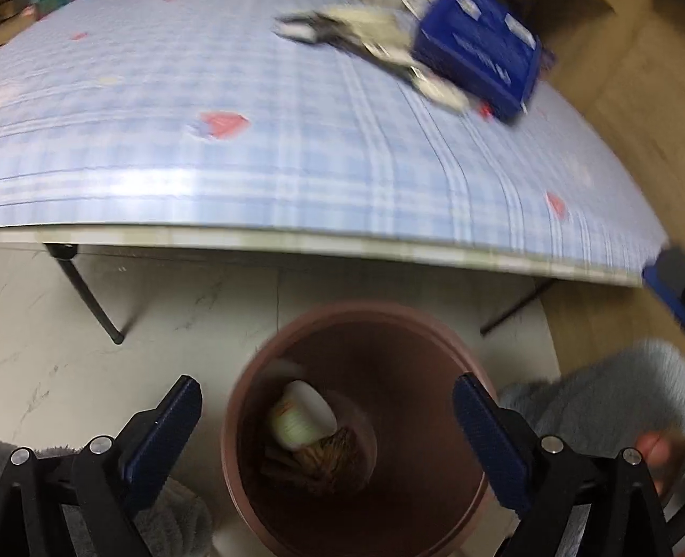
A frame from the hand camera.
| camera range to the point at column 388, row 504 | 35cm |
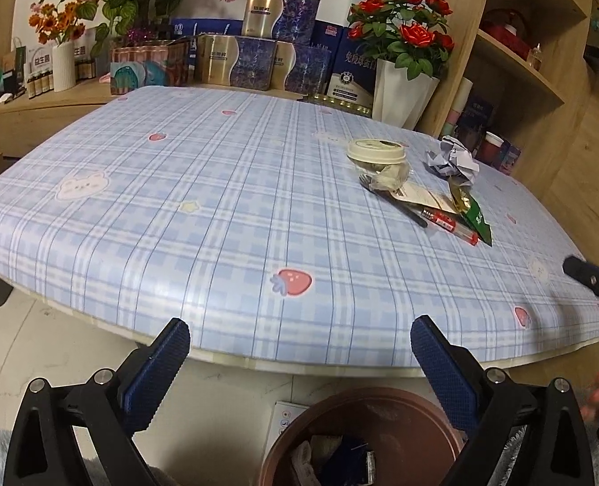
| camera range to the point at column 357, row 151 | 36cm |
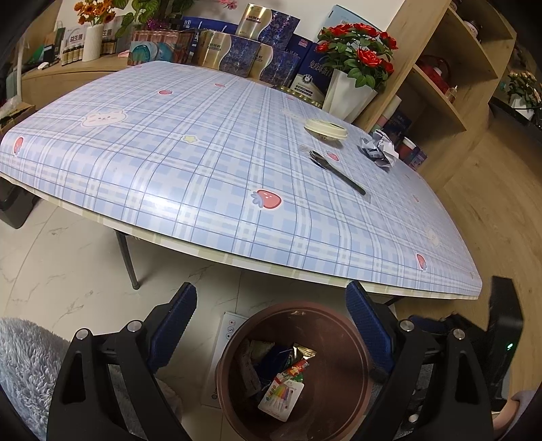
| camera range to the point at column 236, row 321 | 53cm |
